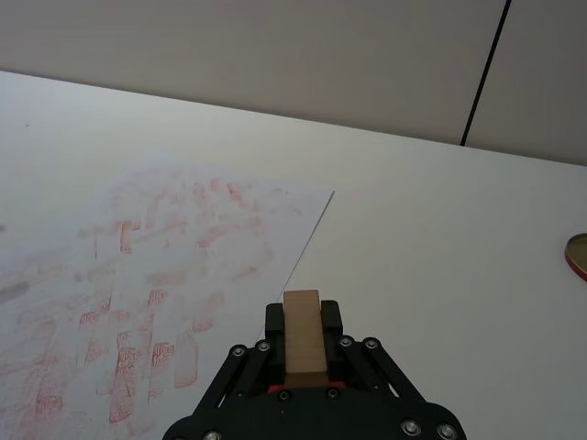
Q1. So how far away from us is the stamp near <303, 344> in this picture, in inches? Roughly is fine. Tell me briefly.
A1. 6 inches or so.

Q2. What's the camera depth reading for the small brass-coloured disc near <578, 254>, in inches? Roughly is fine. Tell me briefly.
A2. Its depth is about 11 inches.

Q3. So how far is the small brass-coloured disc near <578, 254> from the stamp near <303, 344>, in inches? Roughly is fine. Tell me briefly.
A3. About 10 inches.

